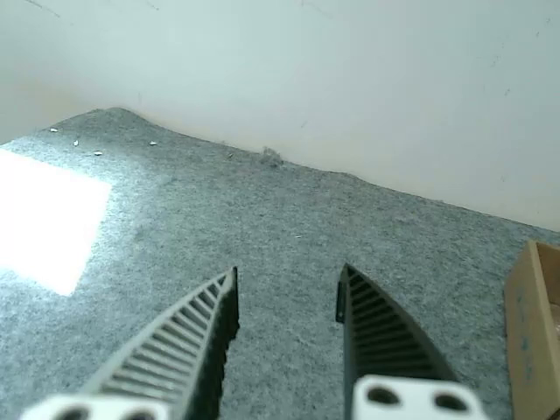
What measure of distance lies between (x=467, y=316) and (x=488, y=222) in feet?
0.569

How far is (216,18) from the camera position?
18.72 inches

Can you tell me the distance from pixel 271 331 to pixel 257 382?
4.5 cm

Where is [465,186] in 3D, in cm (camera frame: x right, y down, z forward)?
(25.1, -2.9, 52.4)

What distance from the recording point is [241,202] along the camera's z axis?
459mm

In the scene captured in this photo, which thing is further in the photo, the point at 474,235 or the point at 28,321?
the point at 474,235

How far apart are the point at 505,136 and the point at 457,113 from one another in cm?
6.3

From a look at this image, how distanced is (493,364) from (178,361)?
0.343 meters

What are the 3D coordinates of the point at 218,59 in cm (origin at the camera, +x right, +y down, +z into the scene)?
(-7.1, -19.0, 50.7)

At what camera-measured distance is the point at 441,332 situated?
359mm

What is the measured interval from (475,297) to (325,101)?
282mm

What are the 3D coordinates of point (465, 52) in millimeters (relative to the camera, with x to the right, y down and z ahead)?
(203, -166, 423)

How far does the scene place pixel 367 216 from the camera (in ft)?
1.549

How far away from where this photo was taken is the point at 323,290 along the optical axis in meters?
0.374

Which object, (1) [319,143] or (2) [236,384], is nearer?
(2) [236,384]

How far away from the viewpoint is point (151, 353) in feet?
0.284

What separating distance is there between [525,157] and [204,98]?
412 millimetres

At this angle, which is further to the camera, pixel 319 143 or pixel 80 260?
pixel 319 143

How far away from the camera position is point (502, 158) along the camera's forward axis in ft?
1.590

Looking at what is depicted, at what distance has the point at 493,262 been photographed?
0.444m

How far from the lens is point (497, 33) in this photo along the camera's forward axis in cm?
40.4
